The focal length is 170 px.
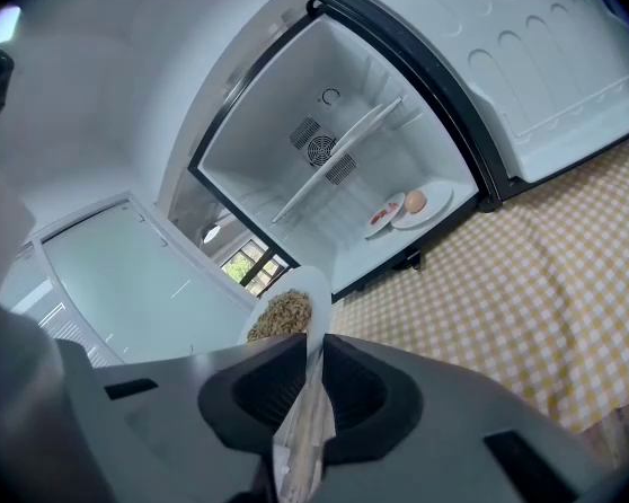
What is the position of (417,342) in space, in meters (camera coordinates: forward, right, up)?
(0.218, 0.156, -0.138)

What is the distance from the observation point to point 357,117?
1.219 feet

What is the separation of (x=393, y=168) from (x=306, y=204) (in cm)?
27.7

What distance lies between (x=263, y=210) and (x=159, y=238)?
5.032 ft

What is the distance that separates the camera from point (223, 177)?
330 millimetres

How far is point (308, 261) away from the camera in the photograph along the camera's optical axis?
1.254 ft

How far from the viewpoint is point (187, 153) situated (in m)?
1.208

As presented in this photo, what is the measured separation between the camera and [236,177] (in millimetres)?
368

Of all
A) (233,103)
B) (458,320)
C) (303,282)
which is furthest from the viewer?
(233,103)

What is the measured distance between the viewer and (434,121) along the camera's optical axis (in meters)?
0.205

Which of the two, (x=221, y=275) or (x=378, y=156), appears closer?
(x=378, y=156)

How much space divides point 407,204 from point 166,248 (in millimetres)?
1755

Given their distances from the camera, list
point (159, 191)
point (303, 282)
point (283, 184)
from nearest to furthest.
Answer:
point (303, 282), point (283, 184), point (159, 191)

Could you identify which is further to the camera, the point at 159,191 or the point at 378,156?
the point at 159,191

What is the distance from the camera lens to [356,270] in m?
0.388

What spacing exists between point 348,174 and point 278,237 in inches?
10.80

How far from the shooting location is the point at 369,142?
1.329ft

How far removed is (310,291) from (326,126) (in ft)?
1.478

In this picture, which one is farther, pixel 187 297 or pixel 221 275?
pixel 221 275

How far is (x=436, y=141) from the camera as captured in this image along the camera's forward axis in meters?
0.241

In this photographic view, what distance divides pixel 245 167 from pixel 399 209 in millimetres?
407

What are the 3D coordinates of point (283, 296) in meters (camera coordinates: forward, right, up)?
(0.152, -0.028, -0.041)

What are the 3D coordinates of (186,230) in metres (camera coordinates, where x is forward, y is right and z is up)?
(3.353, -2.908, 0.468)
